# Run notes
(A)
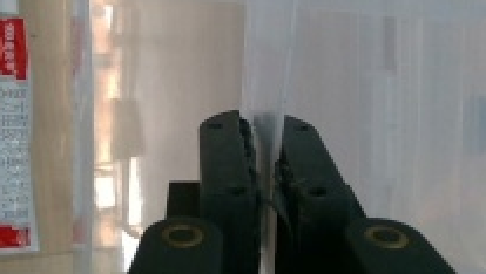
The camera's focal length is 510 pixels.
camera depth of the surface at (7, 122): 23.8 cm
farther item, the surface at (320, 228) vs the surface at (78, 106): the surface at (78, 106)
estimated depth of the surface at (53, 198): 26.5 cm
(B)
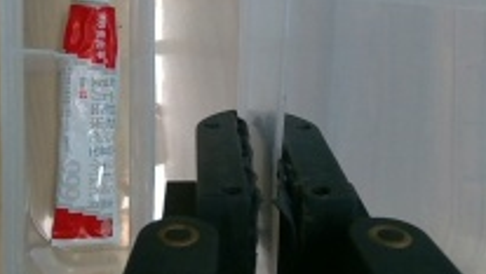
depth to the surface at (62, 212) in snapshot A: 26.8 cm
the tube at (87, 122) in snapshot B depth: 24.0 cm
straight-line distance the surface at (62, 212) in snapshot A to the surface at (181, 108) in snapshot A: 8.7 cm
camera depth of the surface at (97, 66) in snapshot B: 23.8 cm
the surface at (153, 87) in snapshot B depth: 26.0 cm
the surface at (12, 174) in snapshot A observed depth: 24.3 cm
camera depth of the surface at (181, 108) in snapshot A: 29.1 cm
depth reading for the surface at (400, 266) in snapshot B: 6.6 cm
